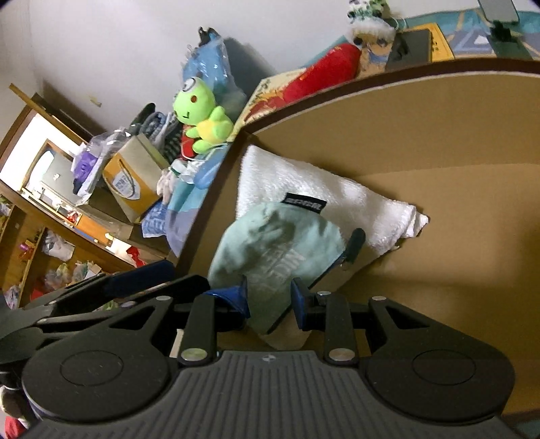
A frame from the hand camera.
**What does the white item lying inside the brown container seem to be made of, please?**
It seems to be made of soft fabric, like a towel.

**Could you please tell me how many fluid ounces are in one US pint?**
16 US fluid ounces

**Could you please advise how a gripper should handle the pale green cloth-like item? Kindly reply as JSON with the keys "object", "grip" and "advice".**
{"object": "pale green cloth-like item", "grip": "gentle pinch", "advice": "Pinch a raised fold and lift slowly so it does not snag or drag other items along."}

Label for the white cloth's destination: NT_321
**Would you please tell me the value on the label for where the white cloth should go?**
The label for the white cloth's destination reads NT_321.

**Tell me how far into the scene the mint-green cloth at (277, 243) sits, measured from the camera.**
16.1 cm

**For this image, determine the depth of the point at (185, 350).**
6.1 cm

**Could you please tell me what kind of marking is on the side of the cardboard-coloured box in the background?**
A dark printed logo

